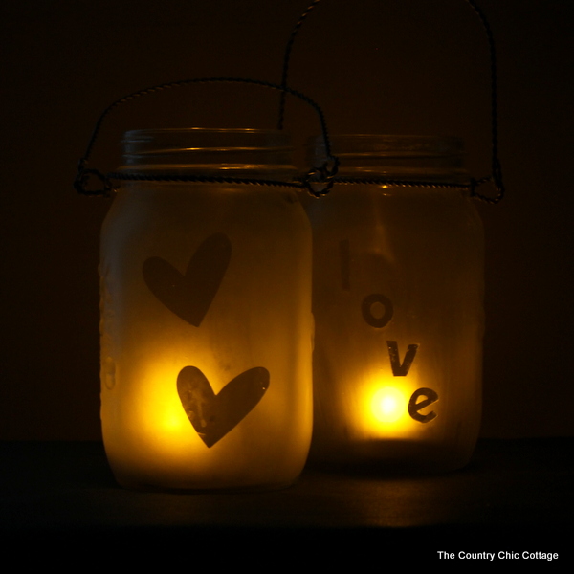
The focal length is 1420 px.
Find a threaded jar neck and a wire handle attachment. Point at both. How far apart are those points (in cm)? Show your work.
Threaded jar neck: at (209, 152), depth ≈ 52.2 cm
Wire handle attachment: at (307, 181), depth ≈ 54.0 cm
Gap in the image plane ≈ 3.8 cm
Depth gap = 54.0 − 52.2 = 1.8 cm
Distance = √(gap in the image plane² + depth gap²) = √(3.8² + 1.8²) = 4.2 cm
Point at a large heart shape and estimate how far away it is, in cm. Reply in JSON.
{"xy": [193, 280], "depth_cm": 51.0}
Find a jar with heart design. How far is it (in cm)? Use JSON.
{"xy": [207, 315], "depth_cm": 51.1}
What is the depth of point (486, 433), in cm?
65.5
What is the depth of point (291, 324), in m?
0.524
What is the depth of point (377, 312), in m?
0.556
